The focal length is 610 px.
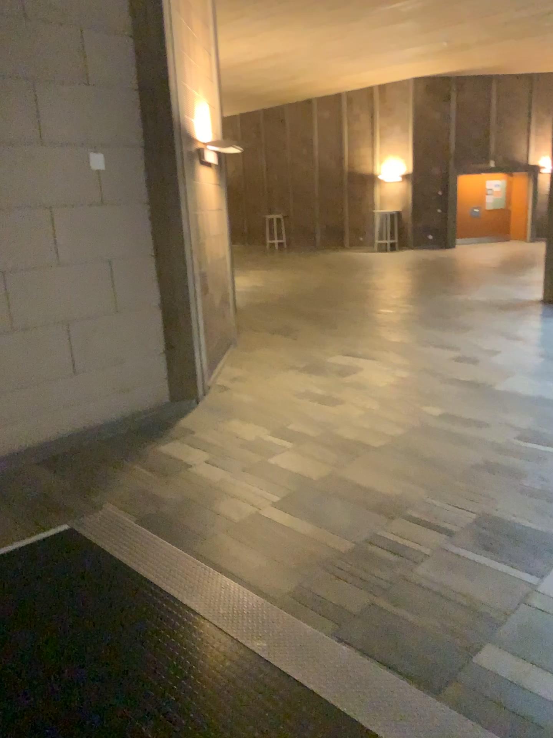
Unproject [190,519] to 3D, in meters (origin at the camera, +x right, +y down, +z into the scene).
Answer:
(-0.45, 0.84, 3.24)

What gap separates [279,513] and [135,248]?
2484mm

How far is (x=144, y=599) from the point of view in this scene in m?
2.55

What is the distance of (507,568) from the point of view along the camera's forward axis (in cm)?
269

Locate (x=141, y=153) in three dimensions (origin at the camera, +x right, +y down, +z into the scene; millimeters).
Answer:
(-1019, -1579, 4641)

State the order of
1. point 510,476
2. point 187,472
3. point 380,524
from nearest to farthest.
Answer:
point 380,524 < point 510,476 < point 187,472

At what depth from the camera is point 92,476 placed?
12.6 ft

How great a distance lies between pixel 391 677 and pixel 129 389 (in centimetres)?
331

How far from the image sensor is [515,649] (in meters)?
2.21

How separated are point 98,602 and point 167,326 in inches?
109

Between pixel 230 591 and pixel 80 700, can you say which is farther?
pixel 230 591

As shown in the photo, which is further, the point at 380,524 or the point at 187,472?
the point at 187,472

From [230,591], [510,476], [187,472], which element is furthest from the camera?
[187,472]

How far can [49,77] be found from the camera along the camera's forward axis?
13.3 feet

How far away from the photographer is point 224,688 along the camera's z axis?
2.06m

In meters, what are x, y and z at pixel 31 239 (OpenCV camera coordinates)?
(-1.64, -0.82, 4.11)

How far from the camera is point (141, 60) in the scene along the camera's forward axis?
4.48 metres

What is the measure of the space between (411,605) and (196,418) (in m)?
2.61

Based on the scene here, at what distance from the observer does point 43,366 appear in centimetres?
431

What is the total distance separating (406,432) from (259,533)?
160 centimetres

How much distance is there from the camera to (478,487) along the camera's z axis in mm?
3443

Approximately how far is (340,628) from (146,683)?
2.43 ft

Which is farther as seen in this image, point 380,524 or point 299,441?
point 299,441
